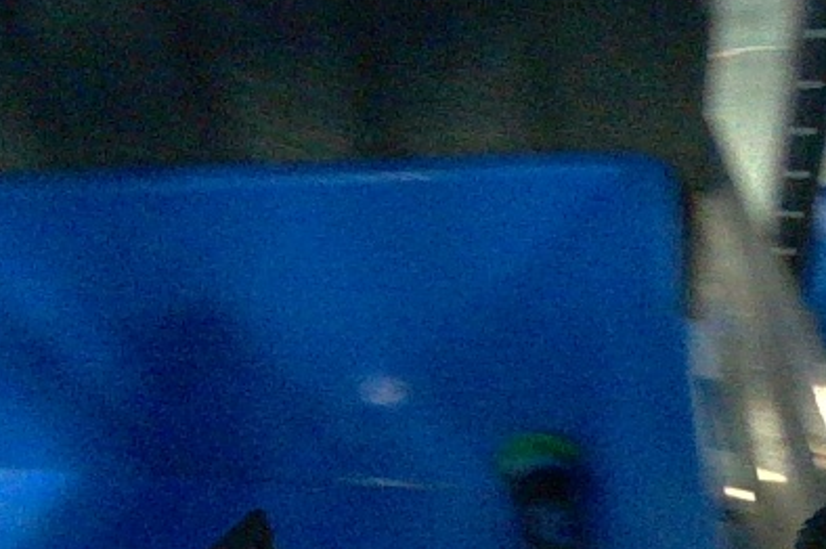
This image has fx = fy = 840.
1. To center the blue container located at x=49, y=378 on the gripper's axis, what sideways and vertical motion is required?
left by 0.215 m, then down by 0.152 m
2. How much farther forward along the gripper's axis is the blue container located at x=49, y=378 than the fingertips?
around 0.276 m
